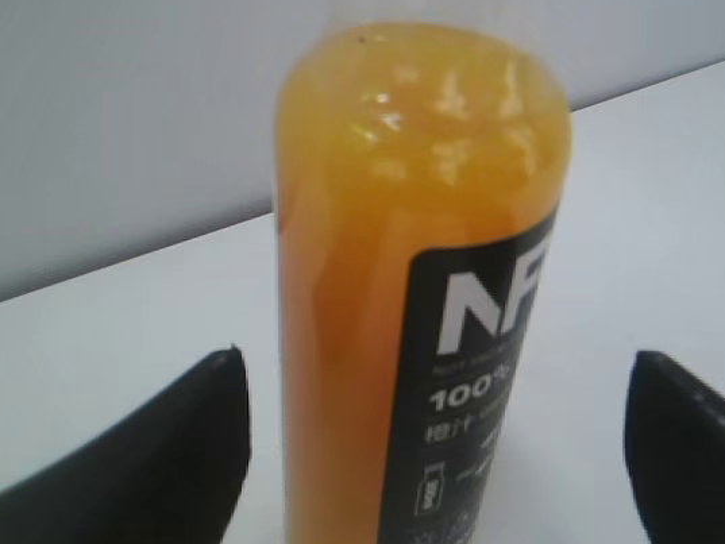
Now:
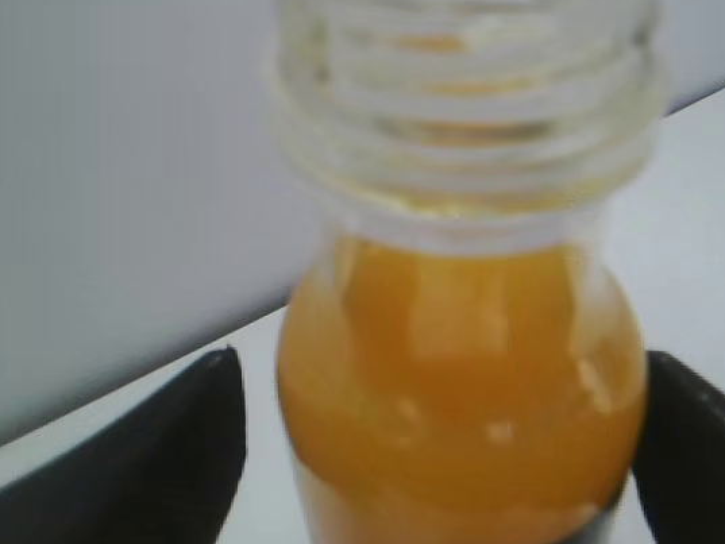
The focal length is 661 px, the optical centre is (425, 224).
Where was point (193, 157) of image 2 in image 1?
[174, 58]
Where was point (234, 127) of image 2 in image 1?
[214, 36]
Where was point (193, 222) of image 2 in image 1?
[166, 124]
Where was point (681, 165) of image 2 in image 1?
[608, 140]
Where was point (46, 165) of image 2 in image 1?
[40, 39]
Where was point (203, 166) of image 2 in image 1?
[181, 69]
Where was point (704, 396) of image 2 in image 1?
on the gripper
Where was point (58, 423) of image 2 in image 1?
[17, 305]
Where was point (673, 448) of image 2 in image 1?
on the gripper
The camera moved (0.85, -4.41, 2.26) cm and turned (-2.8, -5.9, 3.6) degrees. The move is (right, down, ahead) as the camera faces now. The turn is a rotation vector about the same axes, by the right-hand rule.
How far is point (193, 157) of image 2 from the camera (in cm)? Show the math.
In image 1: (174, 58)
Lens distortion: small
Corrected for the turn = (174, 58) rotated by (2.8, 5.9, -3.6) degrees = (236, 43)
Disparity in y = 43 − 157 = -114 px
Pixels from centre = 43 − 224 = -181 px
Depth = (focal length × move down − pixels from centre × move ahead) / disparity = (661 × (-4.41) − (-181) × 2.26) / (-114) = (-2915.01 − (-409.06)) / (-114) = -2505.95 / (-114) = 22.0 cm
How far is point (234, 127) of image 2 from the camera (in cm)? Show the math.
In image 1: (214, 36)
Lens distortion: small
Corrected for the turn = (214, 36) rotated by (2.8, 5.9, -3.6) degrees = (272, 18)
Disparity in y = 18 − 127 = -109 px
Pixels from centre = 18 − 224 = -206 px
Depth = (focal length × move down − pixels from centre × move ahead) / disparity = (661 × (-4.41) − (-206) × 2.26) / (-109) = (-2915.01 − (-465.56)) / (-109) = -2449.45 / (-109) = 22.5 cm
